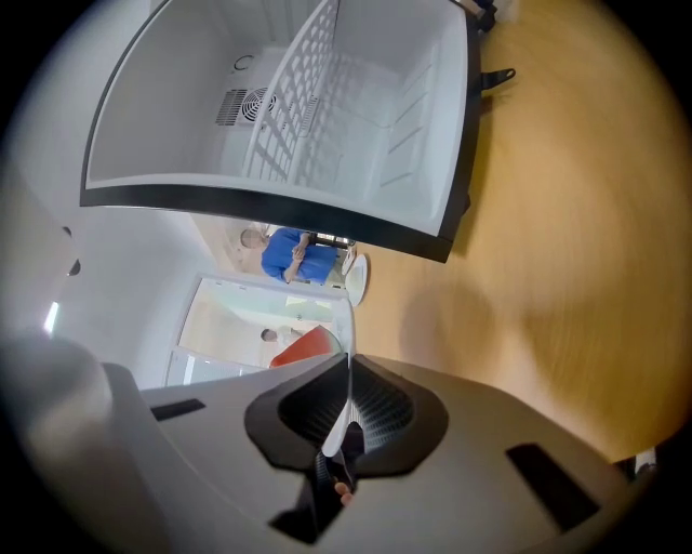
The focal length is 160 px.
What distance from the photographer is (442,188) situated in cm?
12.2

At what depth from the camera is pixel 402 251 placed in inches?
5.35

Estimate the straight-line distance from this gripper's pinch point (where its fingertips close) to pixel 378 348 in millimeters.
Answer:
221

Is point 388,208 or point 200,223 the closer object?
point 388,208

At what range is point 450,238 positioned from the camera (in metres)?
0.137

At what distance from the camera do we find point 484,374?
10.5cm

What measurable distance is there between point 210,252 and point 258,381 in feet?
7.182

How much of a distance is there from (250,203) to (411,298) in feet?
0.744

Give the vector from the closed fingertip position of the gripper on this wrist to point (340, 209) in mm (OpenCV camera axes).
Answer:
(0, -102, 8)

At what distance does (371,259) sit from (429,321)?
248 mm

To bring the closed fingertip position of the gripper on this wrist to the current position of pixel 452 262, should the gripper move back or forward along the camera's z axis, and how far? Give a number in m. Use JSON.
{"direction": "forward", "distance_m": 0.062}

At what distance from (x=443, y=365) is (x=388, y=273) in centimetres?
19.4

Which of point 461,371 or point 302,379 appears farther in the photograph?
point 461,371

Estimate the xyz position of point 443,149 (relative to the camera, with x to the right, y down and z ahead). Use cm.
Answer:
(8.6, -11.5, 11.5)

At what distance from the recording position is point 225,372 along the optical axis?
1.260 m

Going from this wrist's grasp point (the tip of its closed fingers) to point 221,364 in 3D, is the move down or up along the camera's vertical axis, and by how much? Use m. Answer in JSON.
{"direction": "down", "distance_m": 0.838}

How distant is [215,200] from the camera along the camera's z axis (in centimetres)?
9.5

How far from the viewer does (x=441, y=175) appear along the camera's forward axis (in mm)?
121

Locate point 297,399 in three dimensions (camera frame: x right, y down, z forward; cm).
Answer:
(-2.3, 5.5, 6.1)

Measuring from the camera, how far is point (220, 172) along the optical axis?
3.90 inches

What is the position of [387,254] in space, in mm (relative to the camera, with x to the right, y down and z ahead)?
(78, -43, 328)

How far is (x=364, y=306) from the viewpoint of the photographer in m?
0.408

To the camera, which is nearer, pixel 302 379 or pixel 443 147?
pixel 302 379

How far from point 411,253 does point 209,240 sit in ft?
6.948

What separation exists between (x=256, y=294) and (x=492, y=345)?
229.2 cm

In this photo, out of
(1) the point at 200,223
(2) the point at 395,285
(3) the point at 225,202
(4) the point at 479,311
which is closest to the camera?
(3) the point at 225,202

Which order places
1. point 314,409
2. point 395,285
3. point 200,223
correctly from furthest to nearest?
1. point 200,223
2. point 395,285
3. point 314,409
